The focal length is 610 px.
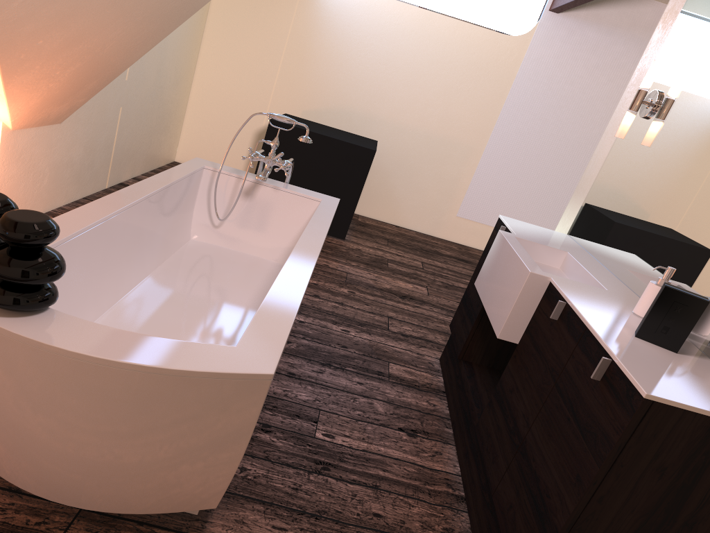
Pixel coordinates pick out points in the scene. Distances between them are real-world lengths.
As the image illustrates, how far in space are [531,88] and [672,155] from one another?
362 centimetres

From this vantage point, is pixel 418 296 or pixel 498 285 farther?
pixel 418 296

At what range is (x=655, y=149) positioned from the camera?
2.48 m

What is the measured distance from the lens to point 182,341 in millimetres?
1381

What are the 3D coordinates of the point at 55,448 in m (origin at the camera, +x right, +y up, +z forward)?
(-0.69, -0.36, 1.42)

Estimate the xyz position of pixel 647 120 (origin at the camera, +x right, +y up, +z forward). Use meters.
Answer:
(1.26, 0.74, 2.65)

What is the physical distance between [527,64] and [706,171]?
3922 mm

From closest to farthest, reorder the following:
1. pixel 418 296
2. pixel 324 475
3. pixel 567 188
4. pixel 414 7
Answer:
pixel 324 475
pixel 418 296
pixel 414 7
pixel 567 188

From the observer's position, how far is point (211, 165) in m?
3.18

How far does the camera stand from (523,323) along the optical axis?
7.13 ft

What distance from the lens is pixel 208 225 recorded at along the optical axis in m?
3.18

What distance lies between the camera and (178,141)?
19.6 feet

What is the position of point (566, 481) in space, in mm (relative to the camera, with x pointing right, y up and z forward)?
(537, -483, 1558)

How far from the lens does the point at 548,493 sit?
1.63m

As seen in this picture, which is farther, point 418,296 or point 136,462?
point 418,296

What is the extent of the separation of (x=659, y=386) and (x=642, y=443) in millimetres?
137

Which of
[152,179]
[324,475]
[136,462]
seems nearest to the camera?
[136,462]

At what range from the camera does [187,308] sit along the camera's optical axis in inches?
94.4

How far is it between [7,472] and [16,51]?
159 cm

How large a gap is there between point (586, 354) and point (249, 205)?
6.57 feet

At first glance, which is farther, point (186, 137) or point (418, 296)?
point (186, 137)

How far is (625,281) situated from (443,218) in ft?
12.6

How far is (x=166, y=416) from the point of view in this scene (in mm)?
1351
